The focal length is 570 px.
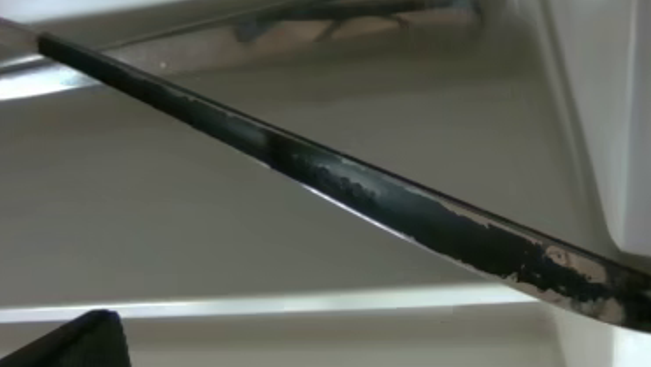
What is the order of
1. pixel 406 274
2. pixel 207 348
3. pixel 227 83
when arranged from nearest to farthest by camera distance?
pixel 406 274, pixel 227 83, pixel 207 348

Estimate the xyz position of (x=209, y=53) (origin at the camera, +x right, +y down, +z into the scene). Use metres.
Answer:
(-0.025, -0.029, 0.128)

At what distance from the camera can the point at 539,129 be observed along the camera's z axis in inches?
3.89

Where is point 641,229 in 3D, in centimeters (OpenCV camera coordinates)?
(4.6, 0.7, 7.9)

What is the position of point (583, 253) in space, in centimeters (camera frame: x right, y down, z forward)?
(4.0, 1.1, 8.5)

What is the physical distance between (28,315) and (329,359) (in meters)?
0.102

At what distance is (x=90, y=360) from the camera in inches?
3.61

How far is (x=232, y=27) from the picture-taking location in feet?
0.400

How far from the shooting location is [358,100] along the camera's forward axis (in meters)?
0.115

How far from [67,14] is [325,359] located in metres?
0.134

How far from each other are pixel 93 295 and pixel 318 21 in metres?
0.071

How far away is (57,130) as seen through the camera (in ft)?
0.492

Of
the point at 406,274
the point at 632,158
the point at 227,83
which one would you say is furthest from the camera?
the point at 227,83

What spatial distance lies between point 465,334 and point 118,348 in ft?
0.391

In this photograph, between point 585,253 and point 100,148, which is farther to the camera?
point 100,148

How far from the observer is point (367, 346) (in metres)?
0.198

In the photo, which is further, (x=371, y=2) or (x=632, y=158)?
(x=371, y=2)

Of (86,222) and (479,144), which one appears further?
(86,222)

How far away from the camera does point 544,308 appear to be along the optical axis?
17.3 cm

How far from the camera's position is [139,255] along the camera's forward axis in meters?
0.122

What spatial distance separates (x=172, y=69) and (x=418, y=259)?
0.072 meters

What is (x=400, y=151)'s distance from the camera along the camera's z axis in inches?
4.13

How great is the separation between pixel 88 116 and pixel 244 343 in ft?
0.341
